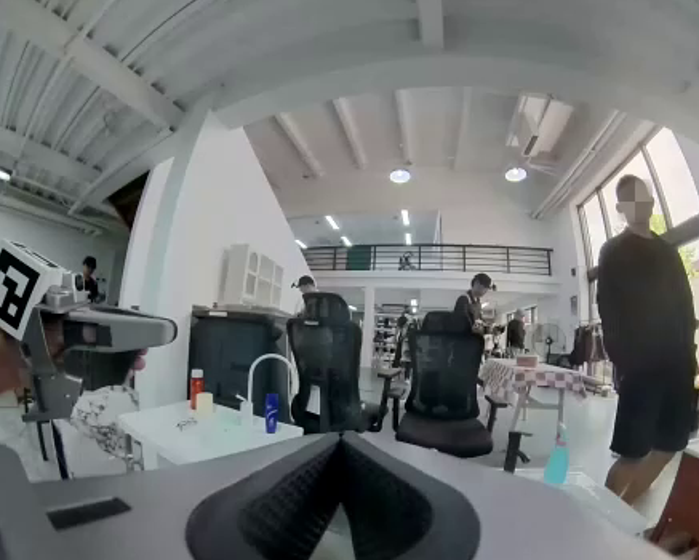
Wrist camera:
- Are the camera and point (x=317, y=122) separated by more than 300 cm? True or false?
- True.
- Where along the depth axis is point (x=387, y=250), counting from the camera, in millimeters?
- About 7327 mm.
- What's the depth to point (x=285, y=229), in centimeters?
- About 430.7 cm.
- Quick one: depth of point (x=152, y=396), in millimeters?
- About 1020 mm.
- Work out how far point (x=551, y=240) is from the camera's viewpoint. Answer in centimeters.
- About 594.2 cm.
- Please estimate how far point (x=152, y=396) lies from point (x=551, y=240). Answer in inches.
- About 343.7 in.
